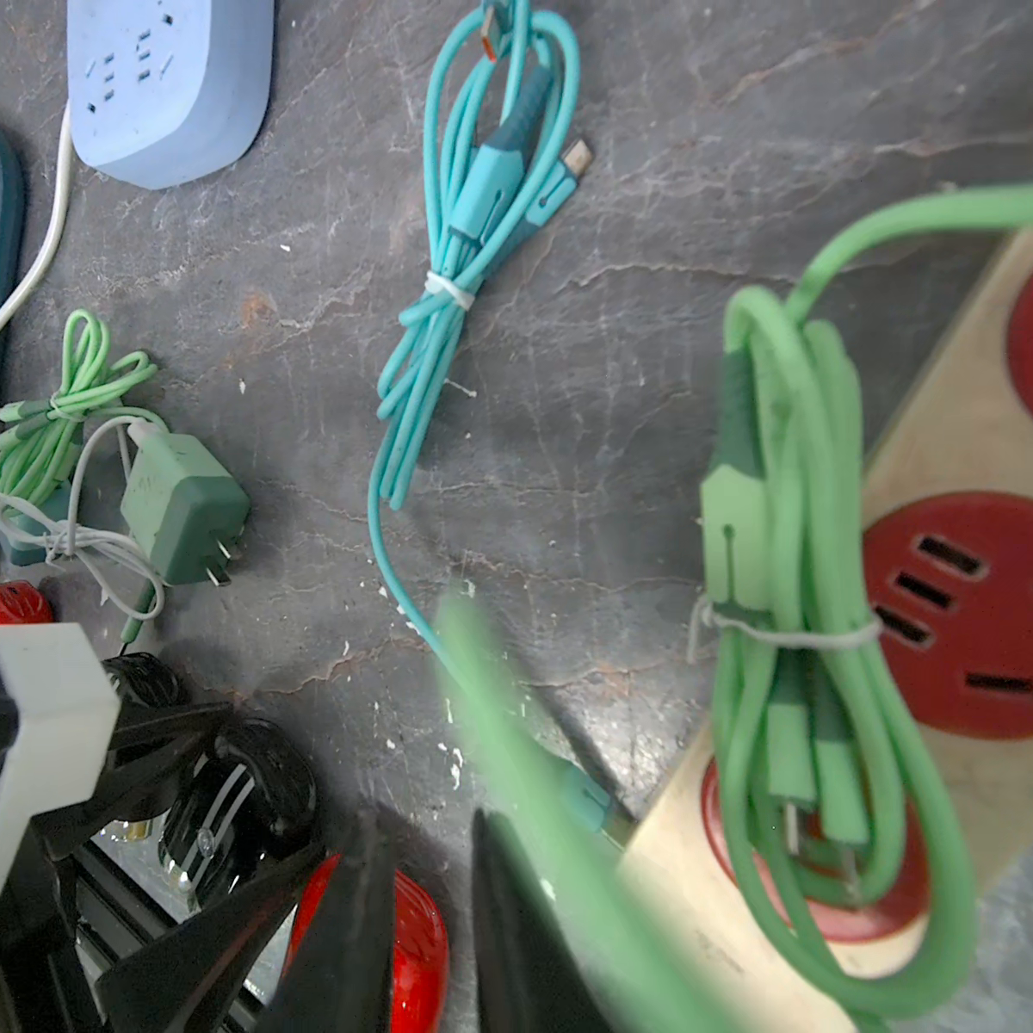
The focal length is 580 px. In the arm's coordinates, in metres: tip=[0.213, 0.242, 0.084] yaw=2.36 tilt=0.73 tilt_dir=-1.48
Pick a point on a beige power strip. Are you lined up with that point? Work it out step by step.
Beige power strip: at (996, 780)
Where the gripper would land if lowered straight down: (593, 707)
Gap right in the picture: about 0.076 m
Gap up in the picture: about 0.012 m (measured parallel to the ground, though from here the point appears below the landing spot)
Picture right, in the arm's axes = (cos(yaw), sin(yaw)) = (cos(2.36), sin(2.36)) = (-0.710, 0.704)
Picture up, in the arm's axes = (-sin(yaw), cos(yaw)) = (-0.704, -0.710)
Move = gap right * picture right + gap up * picture up = 0.076 * (-0.710, 0.704) + 0.012 * (-0.704, -0.710) = (-0.062, 0.045) m
Target = tip + move = (0.213, 0.242) + (-0.062, 0.045) = (0.151, 0.287) m
Length of the move = sqrt((-0.062)^2 + 0.045^2) = 0.077 m
Lined up (within 0.02 m)? 0.077 >= 0.02, so no
